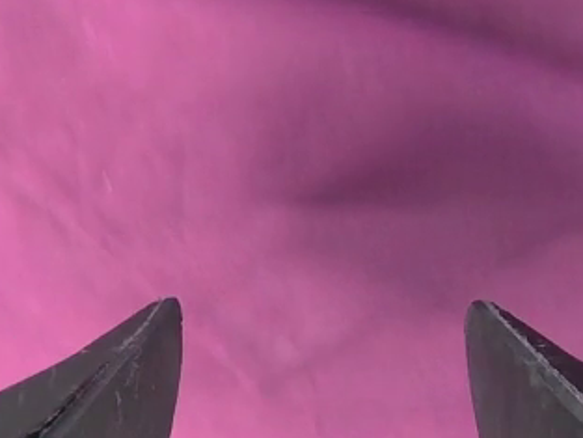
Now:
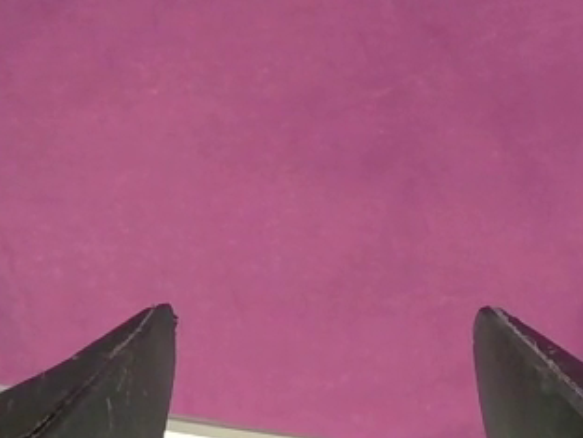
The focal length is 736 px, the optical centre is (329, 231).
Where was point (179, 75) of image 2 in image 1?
out of view
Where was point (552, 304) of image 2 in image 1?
out of view
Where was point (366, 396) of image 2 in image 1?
out of view
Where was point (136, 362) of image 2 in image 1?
on the gripper
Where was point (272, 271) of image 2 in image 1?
out of view
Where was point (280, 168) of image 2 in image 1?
out of view
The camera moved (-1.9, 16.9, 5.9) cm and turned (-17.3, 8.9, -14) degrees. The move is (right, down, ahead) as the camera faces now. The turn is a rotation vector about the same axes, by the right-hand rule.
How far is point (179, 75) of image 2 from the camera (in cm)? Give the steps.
Match in image 1: out of view, so can't triangulate
Depth ~ 27.1 cm
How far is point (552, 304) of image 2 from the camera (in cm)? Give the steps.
Match in image 1: out of view, so can't triangulate
Depth ~ 29.4 cm
